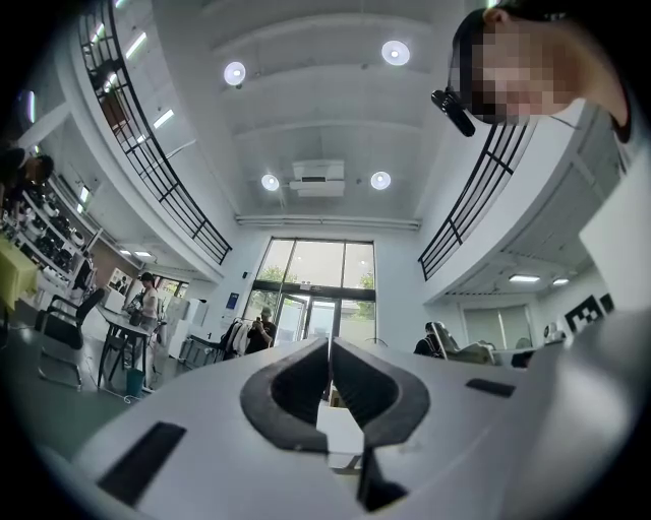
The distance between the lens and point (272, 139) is 3.76 metres.
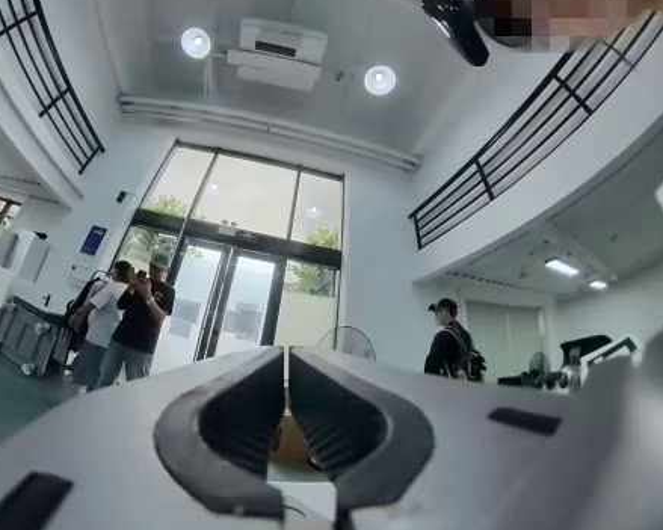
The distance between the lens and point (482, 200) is 2.92 metres.
